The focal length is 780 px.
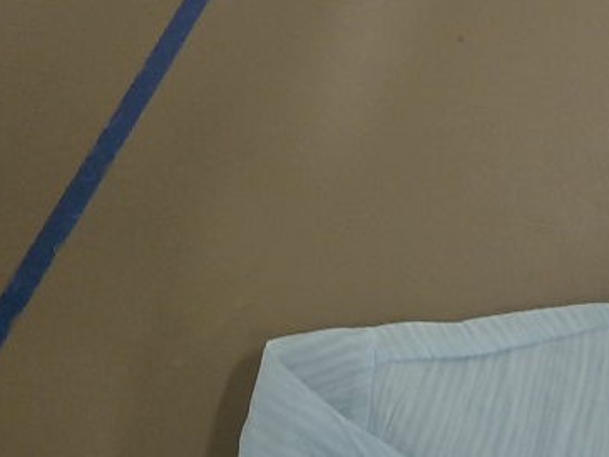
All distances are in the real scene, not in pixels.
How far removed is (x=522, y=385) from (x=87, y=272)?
0.613ft

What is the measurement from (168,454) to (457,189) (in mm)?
172

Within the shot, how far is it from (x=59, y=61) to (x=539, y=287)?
0.760 ft

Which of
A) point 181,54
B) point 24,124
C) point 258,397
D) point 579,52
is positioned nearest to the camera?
point 258,397

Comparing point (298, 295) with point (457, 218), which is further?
point (457, 218)

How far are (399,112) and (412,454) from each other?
0.155m

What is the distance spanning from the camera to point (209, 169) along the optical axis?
334mm

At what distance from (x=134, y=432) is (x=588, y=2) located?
317 millimetres

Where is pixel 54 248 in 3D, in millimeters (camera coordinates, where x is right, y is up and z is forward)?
(-97, -8, 308)

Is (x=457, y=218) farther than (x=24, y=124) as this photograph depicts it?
Yes

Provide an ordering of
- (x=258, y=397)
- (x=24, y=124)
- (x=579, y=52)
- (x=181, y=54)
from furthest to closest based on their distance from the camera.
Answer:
1. (x=579, y=52)
2. (x=181, y=54)
3. (x=24, y=124)
4. (x=258, y=397)

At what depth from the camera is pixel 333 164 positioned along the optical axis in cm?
34.8

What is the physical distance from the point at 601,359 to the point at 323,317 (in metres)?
0.128

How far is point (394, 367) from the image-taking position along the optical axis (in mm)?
320

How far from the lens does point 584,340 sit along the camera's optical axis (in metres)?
0.344

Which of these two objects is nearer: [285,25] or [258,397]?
[258,397]

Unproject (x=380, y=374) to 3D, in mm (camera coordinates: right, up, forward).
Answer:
(31, -60, 318)

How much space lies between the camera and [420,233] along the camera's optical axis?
346mm

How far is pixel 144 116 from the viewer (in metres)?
0.336

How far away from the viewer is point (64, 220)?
31.3 centimetres

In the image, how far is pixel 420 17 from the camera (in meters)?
0.387

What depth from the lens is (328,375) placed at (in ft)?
1.026

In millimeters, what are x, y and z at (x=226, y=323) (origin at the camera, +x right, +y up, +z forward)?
(-31, -38, 313)
